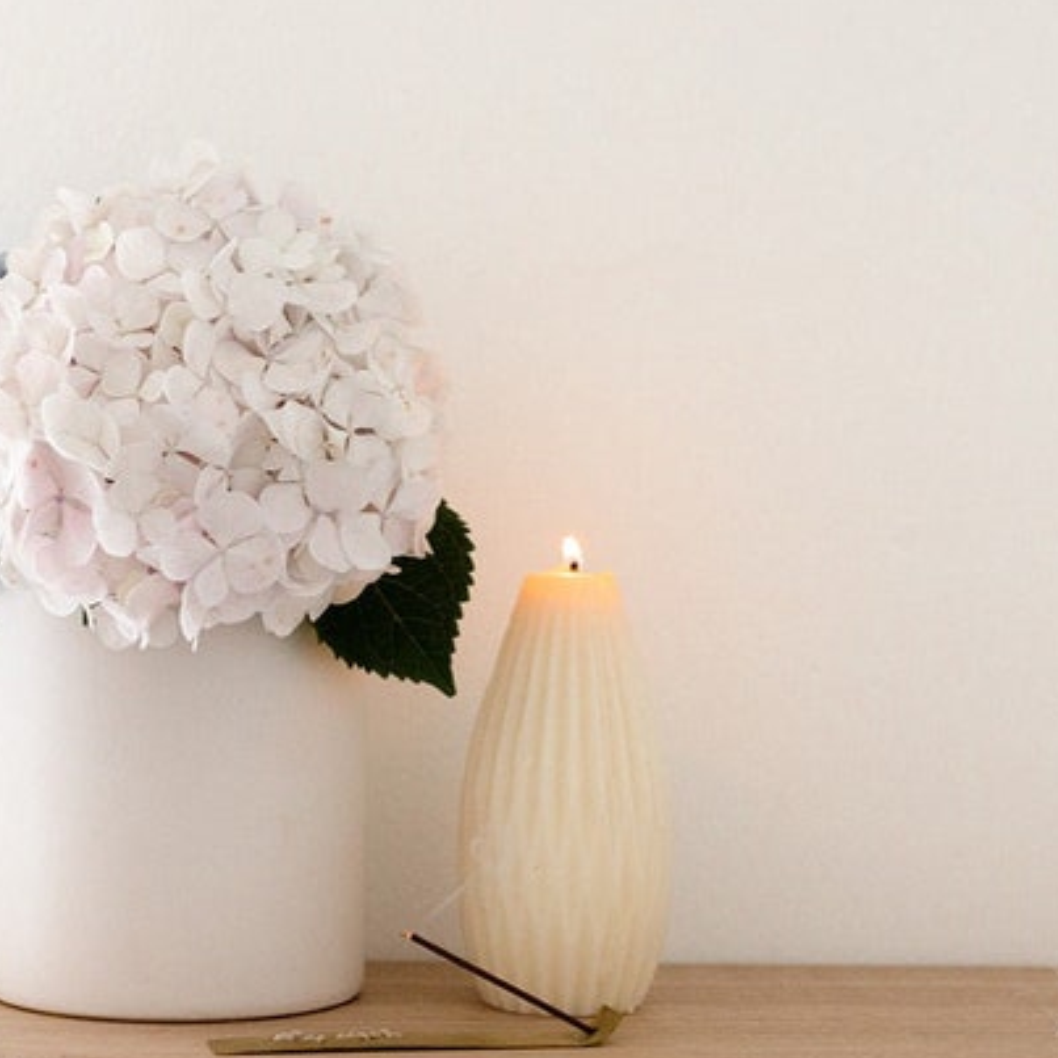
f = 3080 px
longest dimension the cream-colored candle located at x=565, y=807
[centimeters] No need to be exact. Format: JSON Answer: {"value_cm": 16}
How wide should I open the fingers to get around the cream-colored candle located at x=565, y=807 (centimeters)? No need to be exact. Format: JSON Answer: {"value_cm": 7}
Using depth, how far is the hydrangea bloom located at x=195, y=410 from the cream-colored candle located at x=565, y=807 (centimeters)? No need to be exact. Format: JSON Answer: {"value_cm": 19}
